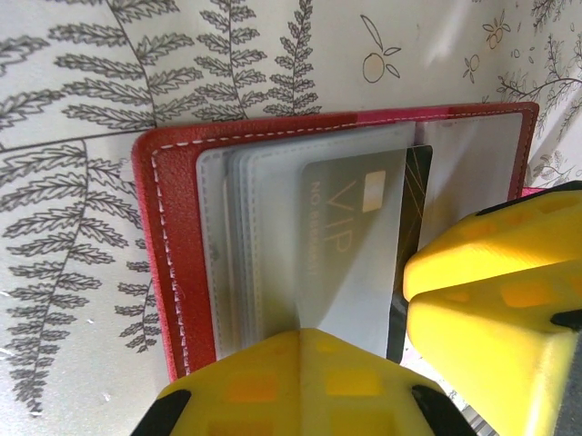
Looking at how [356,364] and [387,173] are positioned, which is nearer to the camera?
[356,364]

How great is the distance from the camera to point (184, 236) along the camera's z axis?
0.247 ft

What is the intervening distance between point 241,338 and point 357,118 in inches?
2.63

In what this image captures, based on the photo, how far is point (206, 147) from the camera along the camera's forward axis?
0.242 ft

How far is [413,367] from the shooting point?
163mm

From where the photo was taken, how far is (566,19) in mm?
157

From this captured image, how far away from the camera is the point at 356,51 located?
9.3 cm

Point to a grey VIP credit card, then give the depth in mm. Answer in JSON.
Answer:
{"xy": [350, 227], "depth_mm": 100}

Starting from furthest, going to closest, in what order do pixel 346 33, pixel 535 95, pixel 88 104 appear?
pixel 535 95 → pixel 346 33 → pixel 88 104

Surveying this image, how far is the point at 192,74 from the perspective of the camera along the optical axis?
7.1 cm

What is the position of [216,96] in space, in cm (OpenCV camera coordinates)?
(-1.6, -2.6, 7.5)

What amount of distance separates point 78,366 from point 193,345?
2.4 cm

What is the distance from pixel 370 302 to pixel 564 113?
6.37 inches

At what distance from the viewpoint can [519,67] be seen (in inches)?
5.72

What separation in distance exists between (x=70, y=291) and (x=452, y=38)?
0.129 meters

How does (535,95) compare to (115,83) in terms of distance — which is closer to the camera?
(115,83)

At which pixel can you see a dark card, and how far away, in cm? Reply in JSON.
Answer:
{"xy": [417, 200], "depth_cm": 11.9}

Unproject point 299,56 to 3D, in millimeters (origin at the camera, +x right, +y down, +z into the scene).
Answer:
(1, -39, 84)

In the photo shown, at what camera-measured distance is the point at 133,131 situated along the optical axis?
0.222 ft
